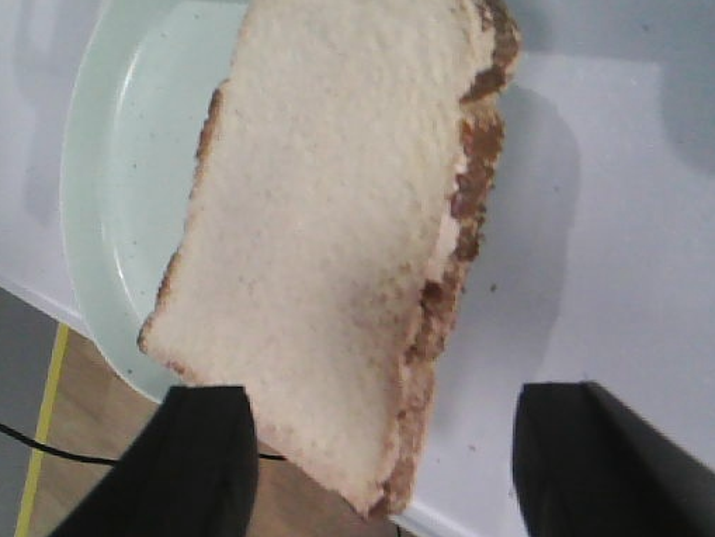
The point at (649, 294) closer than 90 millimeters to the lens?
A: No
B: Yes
A
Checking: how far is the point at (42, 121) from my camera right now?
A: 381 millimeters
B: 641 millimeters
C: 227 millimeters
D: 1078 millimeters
A
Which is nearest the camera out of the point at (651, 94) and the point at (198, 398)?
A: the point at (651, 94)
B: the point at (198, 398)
B
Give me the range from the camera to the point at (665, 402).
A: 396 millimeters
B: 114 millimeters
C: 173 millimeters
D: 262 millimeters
C
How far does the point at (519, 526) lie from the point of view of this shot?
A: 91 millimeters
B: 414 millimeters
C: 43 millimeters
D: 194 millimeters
D
